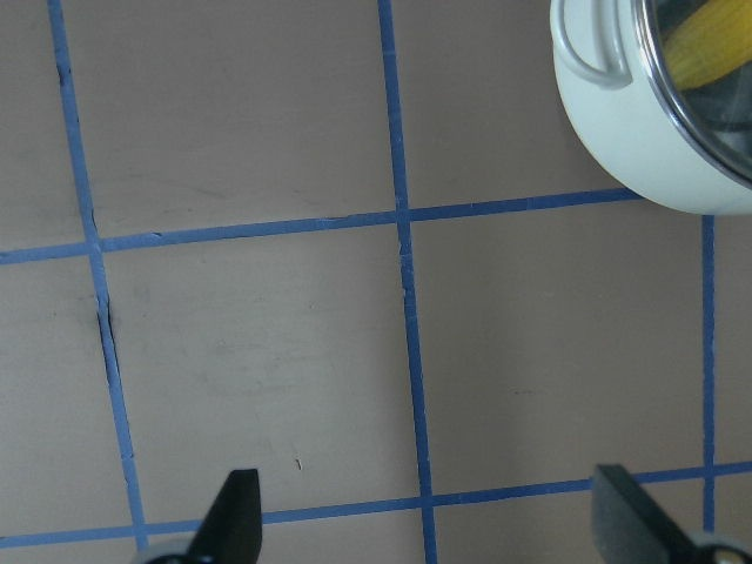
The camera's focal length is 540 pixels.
- Measure the sideways offset of the corn at (711, 44) from the jaws. [inches]
= right: 7.5
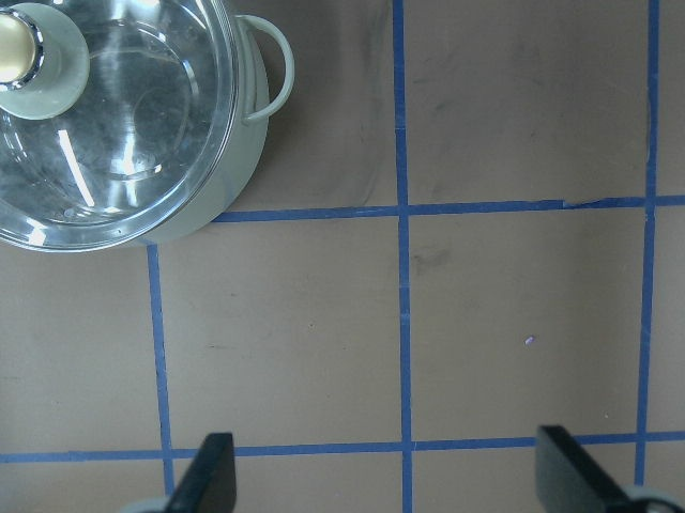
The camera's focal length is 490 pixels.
- Measure the sideways offset of the lid at (118, 120) from the jaws. [inches]
= left: 6.8
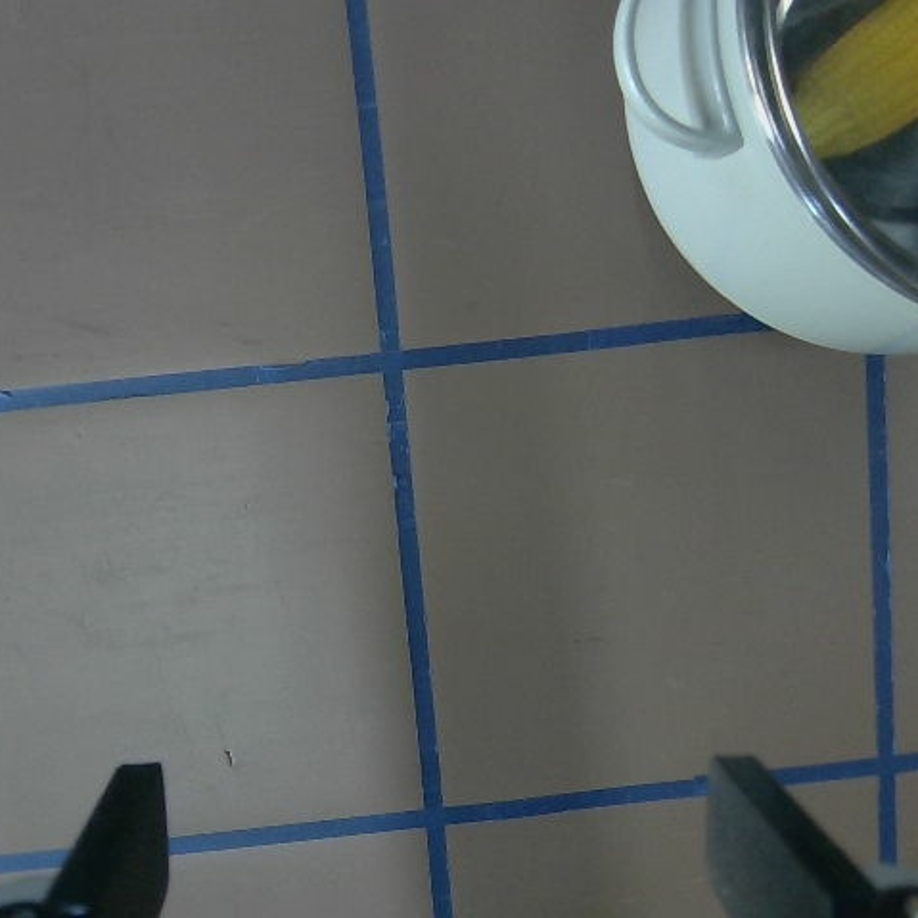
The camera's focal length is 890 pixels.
- Measure the sideways offset of the lid at (859, 79) from the jaws. [inches]
= right: 7.2
